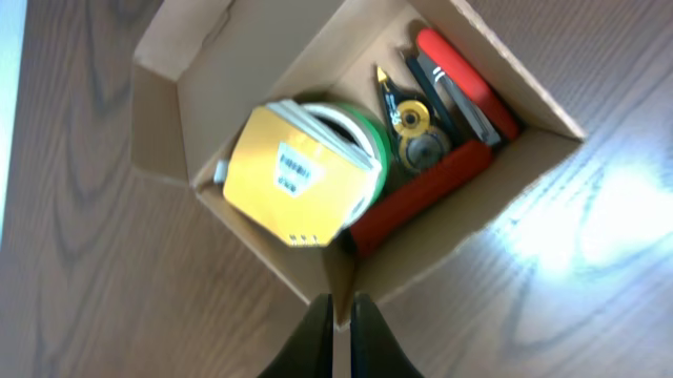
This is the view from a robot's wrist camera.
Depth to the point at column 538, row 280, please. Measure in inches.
12 in, roughly.
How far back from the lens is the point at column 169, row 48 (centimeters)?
Approximately 30 cm.
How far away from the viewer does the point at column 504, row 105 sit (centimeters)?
Maybe 25 cm.
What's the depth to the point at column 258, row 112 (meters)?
Depth: 0.20 m.
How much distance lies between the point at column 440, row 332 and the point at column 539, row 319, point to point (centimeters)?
I get 9 cm.
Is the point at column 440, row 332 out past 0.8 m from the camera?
No.
